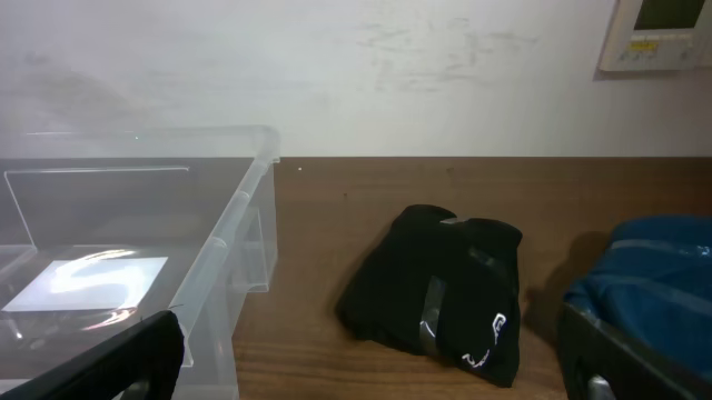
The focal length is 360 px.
| the container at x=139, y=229 or the blue garment at x=643, y=289 nearest fingertips | blue garment |
